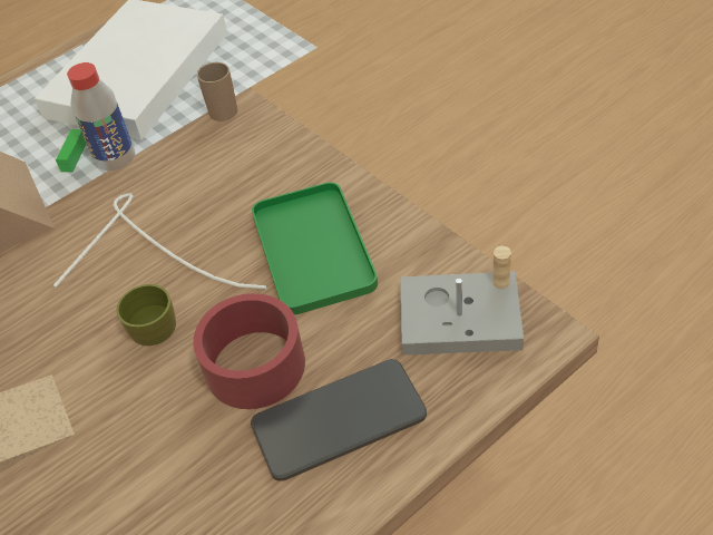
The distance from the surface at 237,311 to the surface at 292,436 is 12.9 centimeters.
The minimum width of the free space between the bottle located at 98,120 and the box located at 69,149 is 1.7 centimeters.
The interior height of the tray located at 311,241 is 1.0 centimeters.
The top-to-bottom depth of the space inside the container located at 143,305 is 2.7 centimeters.
